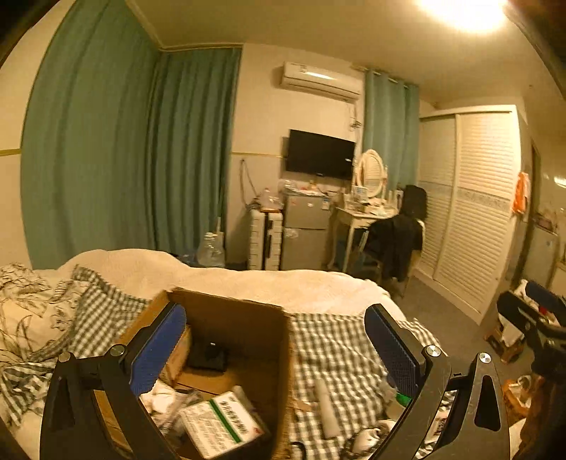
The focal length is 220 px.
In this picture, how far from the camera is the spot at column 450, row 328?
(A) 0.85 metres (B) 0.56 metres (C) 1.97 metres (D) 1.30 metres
(D)
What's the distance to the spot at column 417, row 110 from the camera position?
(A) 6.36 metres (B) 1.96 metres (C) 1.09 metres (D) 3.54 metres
(B)
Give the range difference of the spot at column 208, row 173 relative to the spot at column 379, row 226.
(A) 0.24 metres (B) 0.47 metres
(B)
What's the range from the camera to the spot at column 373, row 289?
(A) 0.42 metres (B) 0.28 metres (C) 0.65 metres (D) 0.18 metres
(C)
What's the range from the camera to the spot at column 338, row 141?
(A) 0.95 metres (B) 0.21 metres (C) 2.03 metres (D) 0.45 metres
(C)
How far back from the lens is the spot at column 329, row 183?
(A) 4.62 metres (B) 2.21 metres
(B)
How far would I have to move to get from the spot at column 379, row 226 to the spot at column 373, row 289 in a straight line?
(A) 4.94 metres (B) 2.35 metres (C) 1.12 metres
(C)
